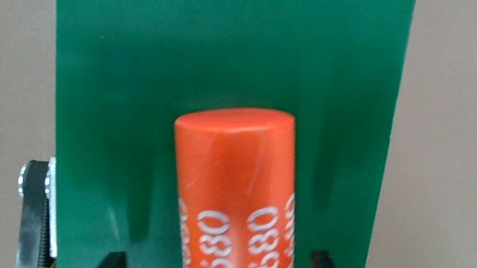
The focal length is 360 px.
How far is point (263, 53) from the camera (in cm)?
15.1
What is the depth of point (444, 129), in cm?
25.2
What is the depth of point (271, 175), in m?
0.121
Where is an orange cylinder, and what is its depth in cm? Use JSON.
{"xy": [236, 225], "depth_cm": 12.0}
